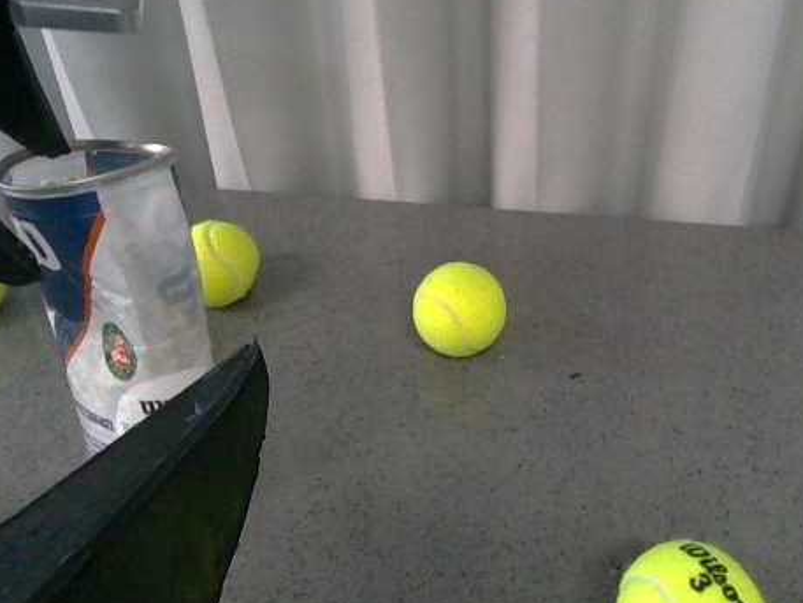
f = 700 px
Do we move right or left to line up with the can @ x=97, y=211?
Left

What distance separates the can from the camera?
30.5 centimetres

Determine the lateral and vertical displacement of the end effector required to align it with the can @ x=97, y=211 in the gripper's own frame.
Left by 18.1 centimetres, down by 8.3 centimetres

